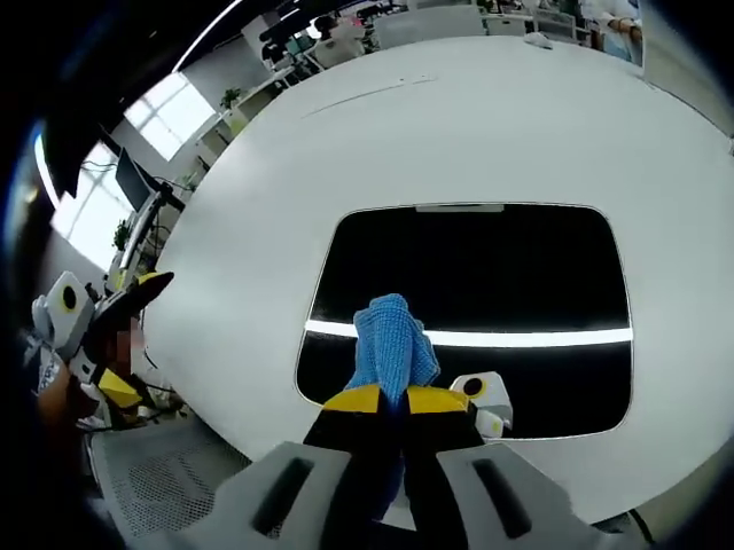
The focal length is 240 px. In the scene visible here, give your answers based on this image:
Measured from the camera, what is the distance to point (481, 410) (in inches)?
4.19

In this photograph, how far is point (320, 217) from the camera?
0.233 m

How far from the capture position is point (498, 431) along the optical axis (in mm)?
97

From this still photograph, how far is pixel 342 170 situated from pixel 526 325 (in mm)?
246

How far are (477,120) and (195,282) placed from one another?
1.469 ft

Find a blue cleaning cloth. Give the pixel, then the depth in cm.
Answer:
(390, 342), 10.9 cm

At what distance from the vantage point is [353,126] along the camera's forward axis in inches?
12.39

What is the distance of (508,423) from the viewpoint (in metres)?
0.097

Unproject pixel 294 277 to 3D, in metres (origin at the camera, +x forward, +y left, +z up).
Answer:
(0.207, 0.077, -0.001)

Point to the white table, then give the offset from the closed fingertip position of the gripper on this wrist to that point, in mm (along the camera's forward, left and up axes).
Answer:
(517, 126), offset (71, -144, 226)

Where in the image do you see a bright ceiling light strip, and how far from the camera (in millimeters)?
(517, 339), 116 millimeters

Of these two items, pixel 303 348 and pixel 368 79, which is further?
pixel 368 79

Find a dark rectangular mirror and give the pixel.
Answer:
(482, 275)

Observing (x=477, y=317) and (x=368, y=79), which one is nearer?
(x=477, y=317)

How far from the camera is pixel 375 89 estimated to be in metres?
0.383

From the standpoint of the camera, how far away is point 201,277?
0.287 m

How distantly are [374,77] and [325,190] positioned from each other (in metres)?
0.446

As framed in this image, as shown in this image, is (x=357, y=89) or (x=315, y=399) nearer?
(x=315, y=399)

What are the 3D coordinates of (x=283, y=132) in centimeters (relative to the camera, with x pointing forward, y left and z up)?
(44.5, 21.8, 33.0)

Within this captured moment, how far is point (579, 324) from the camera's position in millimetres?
103

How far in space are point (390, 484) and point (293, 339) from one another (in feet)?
0.436
